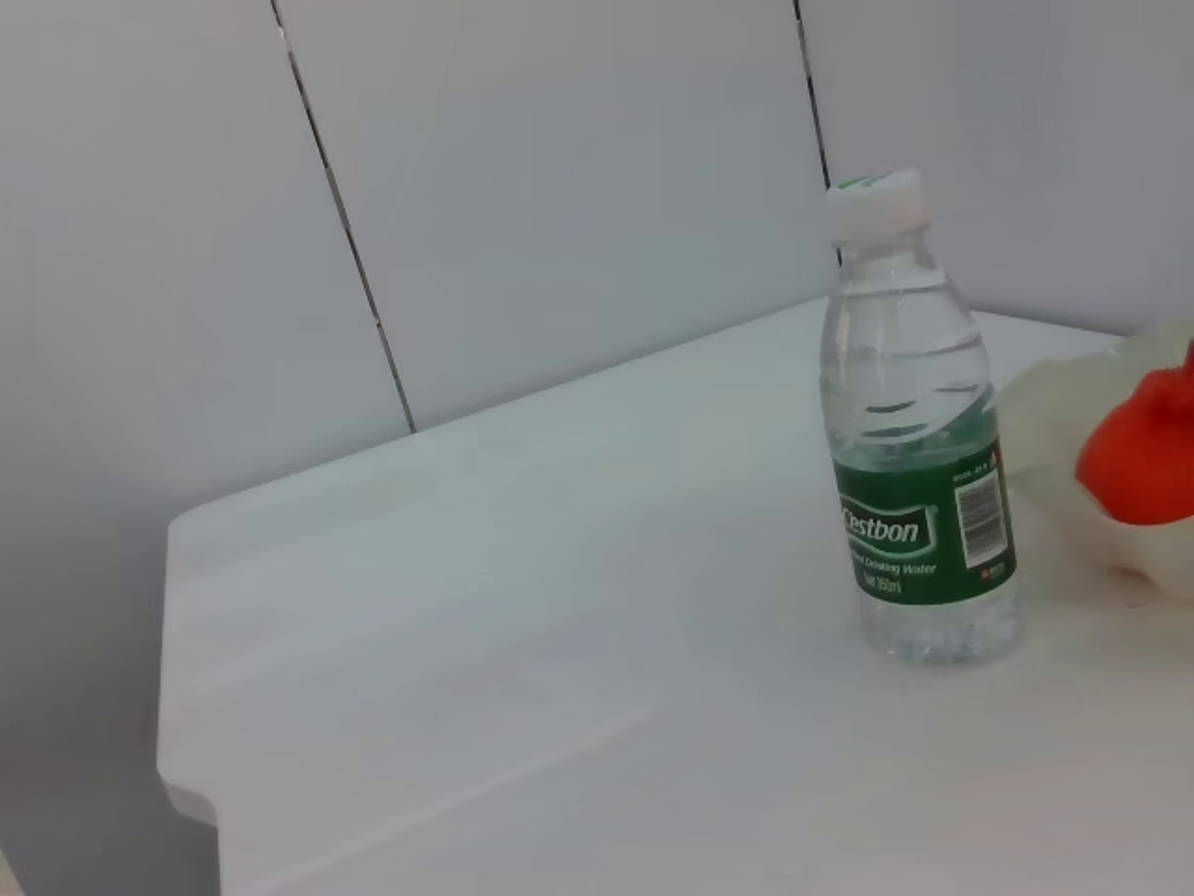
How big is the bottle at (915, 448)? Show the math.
Real size: about 17.6 cm
Endpoints: (873, 177), (950, 664)
Size in the image = sqrt((950 - 873)^2 + (664 - 177)^2) = 493 px
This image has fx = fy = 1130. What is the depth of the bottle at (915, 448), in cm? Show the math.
Distance = focal length * real size / size in the image = 1130 * 17.6 / 493 = 40.3 cm
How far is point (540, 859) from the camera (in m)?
0.372
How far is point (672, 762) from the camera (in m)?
0.403
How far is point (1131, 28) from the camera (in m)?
0.629
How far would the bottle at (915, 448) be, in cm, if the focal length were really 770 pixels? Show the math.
Distance = focal length * real size / size in the image = 770 * 17.6 / 493 = 27.5 cm
